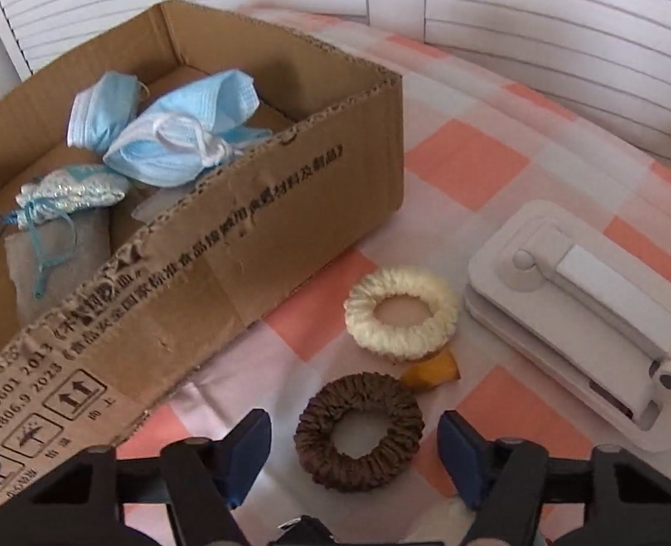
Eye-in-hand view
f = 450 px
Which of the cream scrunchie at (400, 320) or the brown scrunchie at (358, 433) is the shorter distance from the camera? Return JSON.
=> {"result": "brown scrunchie"}
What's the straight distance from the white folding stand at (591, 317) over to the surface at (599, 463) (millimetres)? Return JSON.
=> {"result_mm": 97}
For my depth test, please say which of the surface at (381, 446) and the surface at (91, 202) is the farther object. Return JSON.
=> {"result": "surface at (91, 202)"}
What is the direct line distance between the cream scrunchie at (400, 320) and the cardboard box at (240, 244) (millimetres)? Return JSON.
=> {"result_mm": 76}
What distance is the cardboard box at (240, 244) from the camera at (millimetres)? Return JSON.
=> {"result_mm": 155}
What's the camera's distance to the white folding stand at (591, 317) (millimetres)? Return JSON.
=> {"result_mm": 161}
